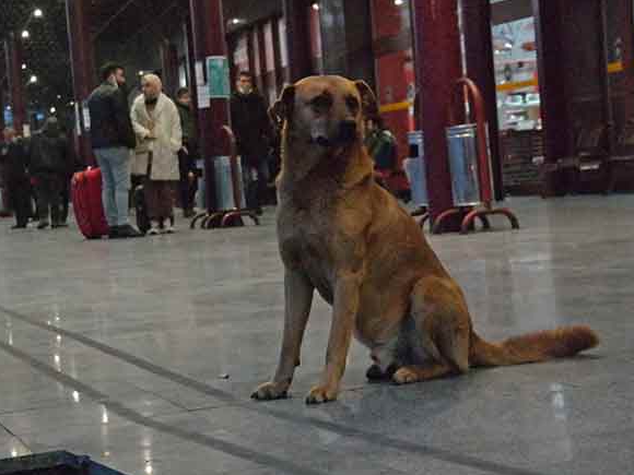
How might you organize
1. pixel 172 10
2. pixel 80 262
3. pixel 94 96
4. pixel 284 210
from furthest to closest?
pixel 172 10
pixel 94 96
pixel 80 262
pixel 284 210

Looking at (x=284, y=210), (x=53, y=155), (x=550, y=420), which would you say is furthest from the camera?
(x=53, y=155)

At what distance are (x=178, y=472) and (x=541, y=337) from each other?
160 cm

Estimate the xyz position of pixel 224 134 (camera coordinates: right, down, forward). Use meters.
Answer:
(-1.28, -1.43, 14.11)

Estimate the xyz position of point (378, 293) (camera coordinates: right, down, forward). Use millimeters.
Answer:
(203, 183, 3357)

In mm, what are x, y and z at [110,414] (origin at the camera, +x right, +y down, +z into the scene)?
(-651, 559, 3217)

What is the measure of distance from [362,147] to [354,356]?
3.46 feet

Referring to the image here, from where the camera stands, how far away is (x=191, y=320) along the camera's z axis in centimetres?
520

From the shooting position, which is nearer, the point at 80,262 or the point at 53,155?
the point at 80,262

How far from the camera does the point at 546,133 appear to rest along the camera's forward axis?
622 inches

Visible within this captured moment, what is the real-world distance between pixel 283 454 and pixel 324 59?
61.7 ft

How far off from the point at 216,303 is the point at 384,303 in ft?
8.41

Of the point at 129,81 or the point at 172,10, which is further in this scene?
the point at 129,81

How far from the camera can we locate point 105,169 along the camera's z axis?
504 inches

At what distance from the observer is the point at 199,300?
5.95 metres

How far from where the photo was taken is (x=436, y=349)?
11.2 feet

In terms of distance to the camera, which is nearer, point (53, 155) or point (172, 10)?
point (53, 155)

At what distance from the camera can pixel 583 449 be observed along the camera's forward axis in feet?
8.08

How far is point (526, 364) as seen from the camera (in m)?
3.56

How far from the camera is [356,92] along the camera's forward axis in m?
3.26

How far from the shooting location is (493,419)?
282 cm

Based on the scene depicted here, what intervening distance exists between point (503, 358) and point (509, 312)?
119 cm

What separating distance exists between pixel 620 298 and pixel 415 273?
1817mm
